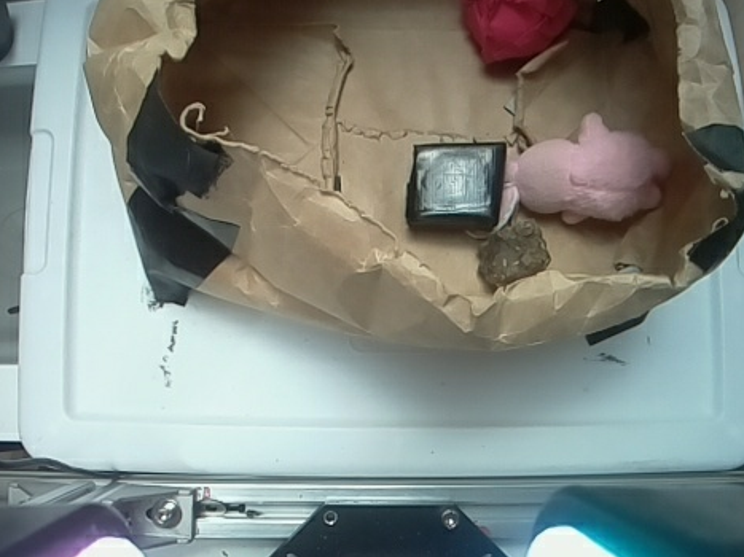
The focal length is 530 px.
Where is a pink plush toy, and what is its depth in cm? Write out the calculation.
Position in the image: (588, 174)
Edge pixels: (578, 223), (599, 114)
Span in pixels = sqrt((599 - 578)^2 + (223 - 114)^2) = 111 px
Real span: about 5.5 cm
Depth = focal length * real span / span in pixels = 530 * 5.5 / 111 = 26.3 cm
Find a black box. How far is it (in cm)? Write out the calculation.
Position in the image: (453, 182)
Edge pixels: (407, 186), (502, 186)
Span in pixels = 502 - 407 = 95 px
Real span: about 4.8 cm
Depth = focal length * real span / span in pixels = 530 * 4.8 / 95 = 26.8 cm
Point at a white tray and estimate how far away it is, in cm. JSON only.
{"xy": [311, 393], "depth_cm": 29.2}
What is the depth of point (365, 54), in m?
0.300
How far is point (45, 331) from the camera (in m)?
0.303
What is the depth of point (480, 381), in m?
0.283
